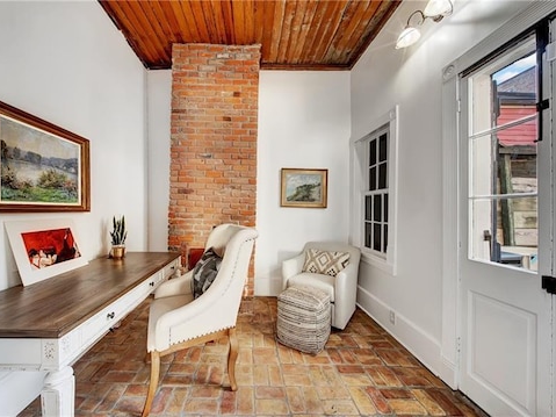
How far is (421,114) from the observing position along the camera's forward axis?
2.21 m

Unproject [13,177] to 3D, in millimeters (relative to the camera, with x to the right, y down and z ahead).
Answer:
(-1484, -175, 1273)

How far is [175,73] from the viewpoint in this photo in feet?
9.90

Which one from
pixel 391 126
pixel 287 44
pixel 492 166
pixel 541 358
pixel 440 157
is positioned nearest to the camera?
pixel 541 358

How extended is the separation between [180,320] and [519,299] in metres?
1.80

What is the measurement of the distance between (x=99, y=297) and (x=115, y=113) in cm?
203

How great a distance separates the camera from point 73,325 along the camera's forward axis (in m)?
0.92

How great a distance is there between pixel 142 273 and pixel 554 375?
221 centimetres

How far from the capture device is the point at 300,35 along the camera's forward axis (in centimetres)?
288

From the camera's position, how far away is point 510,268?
1524 millimetres

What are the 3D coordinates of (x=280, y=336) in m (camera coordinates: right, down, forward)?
(-0.01, 1.11, 2.27)

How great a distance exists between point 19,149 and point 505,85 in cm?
278

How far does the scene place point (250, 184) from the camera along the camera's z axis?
10.5 feet

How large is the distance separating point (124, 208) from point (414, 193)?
281 centimetres

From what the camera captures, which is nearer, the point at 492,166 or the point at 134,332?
the point at 492,166

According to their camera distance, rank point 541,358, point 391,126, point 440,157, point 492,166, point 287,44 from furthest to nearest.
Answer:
1. point 287,44
2. point 391,126
3. point 440,157
4. point 492,166
5. point 541,358

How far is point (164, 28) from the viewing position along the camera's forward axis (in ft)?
8.57

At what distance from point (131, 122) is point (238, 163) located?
1.31 metres

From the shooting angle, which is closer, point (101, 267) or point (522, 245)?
point (522, 245)

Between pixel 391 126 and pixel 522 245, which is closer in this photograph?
pixel 522 245

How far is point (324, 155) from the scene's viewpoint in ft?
11.7

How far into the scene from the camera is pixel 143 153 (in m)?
3.08

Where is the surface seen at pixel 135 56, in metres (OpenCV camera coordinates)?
(-1.72, -1.80, 2.89)
